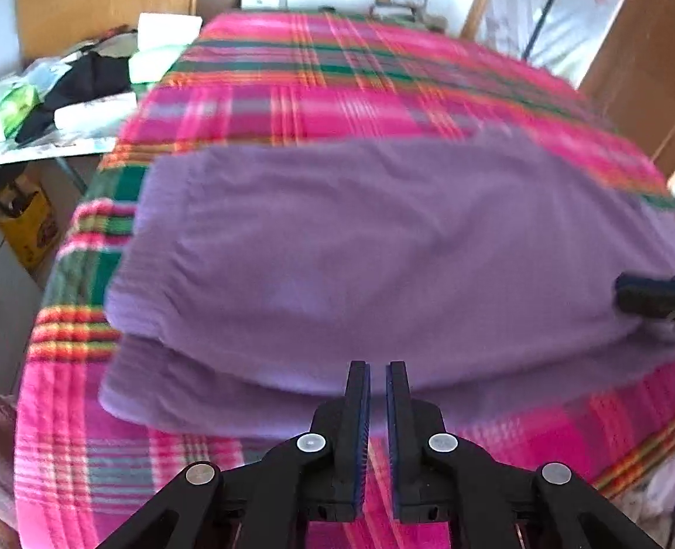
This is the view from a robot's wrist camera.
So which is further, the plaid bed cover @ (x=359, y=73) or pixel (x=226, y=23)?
Pixel (x=226, y=23).
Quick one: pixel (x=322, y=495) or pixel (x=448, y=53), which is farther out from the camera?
Pixel (x=448, y=53).
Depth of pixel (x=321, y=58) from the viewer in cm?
~37.8 centimeters.
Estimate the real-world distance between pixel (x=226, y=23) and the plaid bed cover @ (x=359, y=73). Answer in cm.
~26.3 centimeters.
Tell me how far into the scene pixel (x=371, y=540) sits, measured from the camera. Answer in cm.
~11.8 centimeters.
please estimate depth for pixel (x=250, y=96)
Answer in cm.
~29.9 centimeters.
